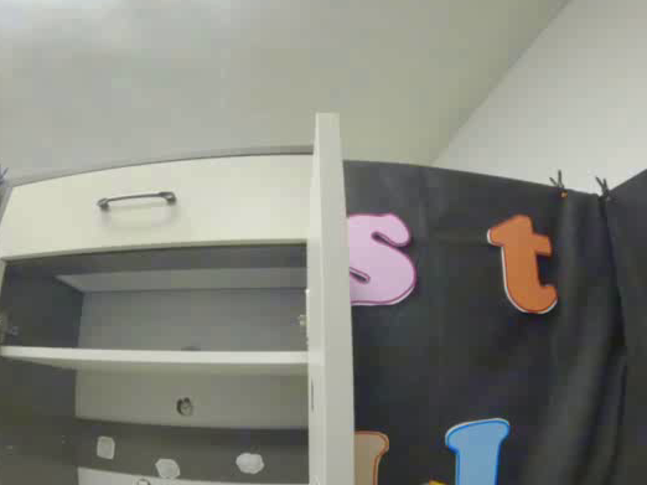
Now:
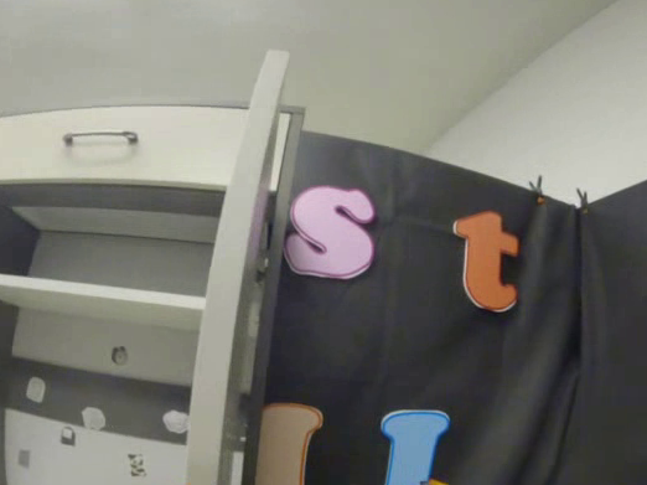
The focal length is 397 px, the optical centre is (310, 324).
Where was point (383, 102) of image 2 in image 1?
[387, 112]
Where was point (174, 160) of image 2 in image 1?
[218, 217]
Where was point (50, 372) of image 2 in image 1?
[117, 430]
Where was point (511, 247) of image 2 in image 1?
[544, 247]
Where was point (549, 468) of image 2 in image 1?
[609, 458]
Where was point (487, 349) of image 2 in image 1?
[536, 351]
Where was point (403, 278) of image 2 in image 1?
[447, 294]
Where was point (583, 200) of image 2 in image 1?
[604, 188]
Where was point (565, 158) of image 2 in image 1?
[579, 147]
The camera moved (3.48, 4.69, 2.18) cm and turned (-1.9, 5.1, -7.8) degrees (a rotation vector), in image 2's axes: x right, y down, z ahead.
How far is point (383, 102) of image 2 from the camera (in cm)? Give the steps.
Match in image 1: (387, 112)
Lens distortion: too large to triangulate
Depth: about 168.2 cm
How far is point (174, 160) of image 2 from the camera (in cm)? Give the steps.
Match in image 1: (218, 217)
Lens distortion: too large to triangulate
Depth: about 44.1 cm
